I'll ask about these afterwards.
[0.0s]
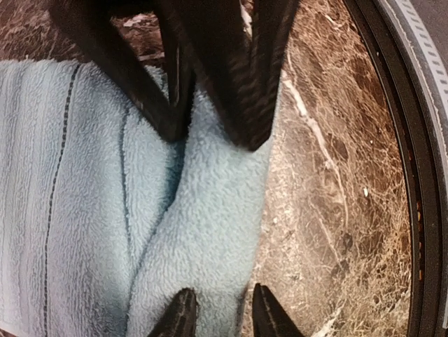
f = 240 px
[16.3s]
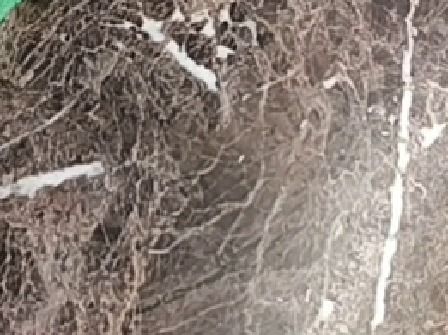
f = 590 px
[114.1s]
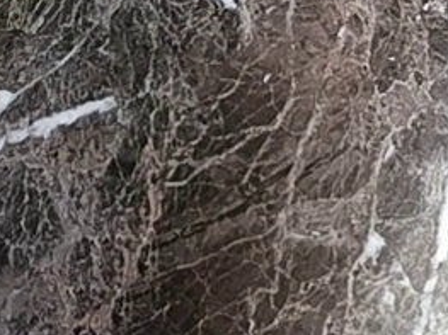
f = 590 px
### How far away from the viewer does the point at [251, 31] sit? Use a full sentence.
Looking through the camera, the point at [251, 31] is about 200mm away.

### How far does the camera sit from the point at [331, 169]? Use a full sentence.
The camera is separated from the point at [331, 169] by 196mm.

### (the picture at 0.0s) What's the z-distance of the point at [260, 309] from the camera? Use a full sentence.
Seen from the camera, the point at [260, 309] lies at a depth of 73mm.

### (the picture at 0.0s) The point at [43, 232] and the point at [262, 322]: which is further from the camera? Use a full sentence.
For the point at [43, 232] versus the point at [262, 322], the deeper object is the point at [43, 232].

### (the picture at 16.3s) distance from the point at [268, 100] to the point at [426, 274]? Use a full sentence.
The 3D distance between the point at [268, 100] and the point at [426, 274] comes to 102mm.

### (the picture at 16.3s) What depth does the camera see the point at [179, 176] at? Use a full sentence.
The point at [179, 176] appears at a camera distance of 214mm.

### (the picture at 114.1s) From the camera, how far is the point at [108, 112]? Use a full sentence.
The distance between the lens and the point at [108, 112] is 198mm.

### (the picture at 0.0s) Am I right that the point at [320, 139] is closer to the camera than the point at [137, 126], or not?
No

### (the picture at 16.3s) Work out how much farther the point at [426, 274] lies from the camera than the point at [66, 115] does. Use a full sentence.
The additional distance from the camera to the point at [426, 274], beyond the point at [66, 115], is 40mm.

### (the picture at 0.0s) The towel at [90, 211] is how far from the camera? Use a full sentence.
Along the camera's viewing axis, the towel at [90, 211] is 98mm out.

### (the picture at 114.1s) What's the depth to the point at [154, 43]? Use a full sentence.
From the lens, the point at [154, 43] is about 200mm away.

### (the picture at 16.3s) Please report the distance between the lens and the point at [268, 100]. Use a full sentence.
The camera is separated from the point at [268, 100] by 233mm.

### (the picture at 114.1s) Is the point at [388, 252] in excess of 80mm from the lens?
Yes

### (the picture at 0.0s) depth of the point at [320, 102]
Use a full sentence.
The range from the camera to the point at [320, 102] is 135mm.

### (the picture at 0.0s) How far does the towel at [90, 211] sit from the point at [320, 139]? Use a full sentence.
The 3D distance between the point at [320, 139] and the towel at [90, 211] comes to 128mm.

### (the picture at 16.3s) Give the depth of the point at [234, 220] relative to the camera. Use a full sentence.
The camera sees the point at [234, 220] at a depth of 218mm.

